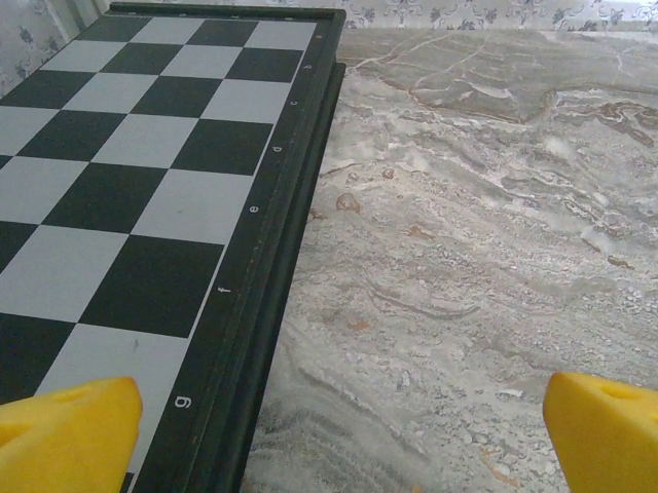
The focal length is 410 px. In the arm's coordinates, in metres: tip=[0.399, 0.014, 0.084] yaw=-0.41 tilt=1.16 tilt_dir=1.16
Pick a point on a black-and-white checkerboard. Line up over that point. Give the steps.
Black-and-white checkerboard: at (138, 139)
Spot straight below the gripper: (340, 468)
Offset right in the picture ~ -0.101 m
Offset up in the picture ~ 0.137 m
Picture right, in the arm's axes = (cos(yaw), sin(yaw)) = (cos(-0.41), sin(-0.41)) = (0.917, -0.399)
Picture up, in the arm's axes = (-sin(yaw), cos(yaw)) = (0.399, 0.917)
Move = offset right * picture right + offset up * picture up = -0.101 * (0.917, -0.399) + 0.137 * (0.399, 0.917) = (-0.038, 0.166) m
New position = tip + move = (0.399, 0.014) + (-0.038, 0.166) = (0.361, 0.180) m
Distance to move = sqrt((-0.038)**2 + 0.166**2) = 0.170 m
Lined up before moving (within 0.02 m)? 0.170 >= 0.02, so no
